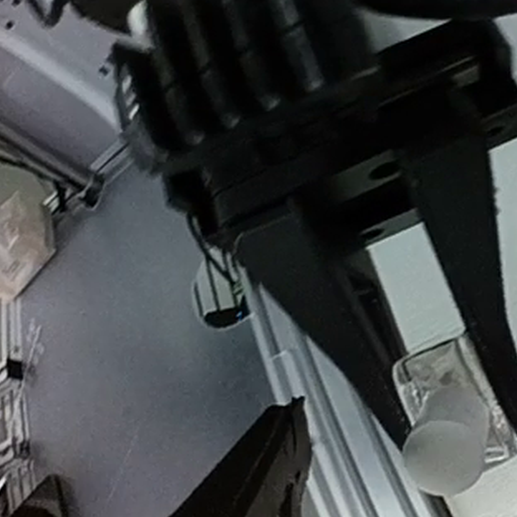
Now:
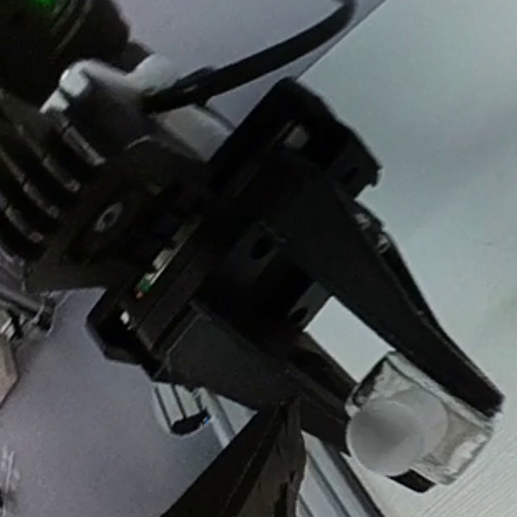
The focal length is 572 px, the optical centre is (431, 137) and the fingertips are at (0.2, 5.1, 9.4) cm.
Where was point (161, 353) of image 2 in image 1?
[231, 232]
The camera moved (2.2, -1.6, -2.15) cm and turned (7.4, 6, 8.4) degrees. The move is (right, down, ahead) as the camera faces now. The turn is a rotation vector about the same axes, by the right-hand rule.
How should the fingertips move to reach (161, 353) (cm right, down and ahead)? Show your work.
In image 1: (231, 232)
Lens distortion: too large to triangulate
Depth ≈ 13.3 cm
Right of the camera ≈ -7.2 cm
Down from the camera ≈ 5.8 cm
From the fingertips = (right, down, depth) − fingertips = (-7.2, 5.8, 13.3) − (0.2, 5.1, 9.4) = (-7.4, 0.7, 3.9) cm
Between the fingers? no
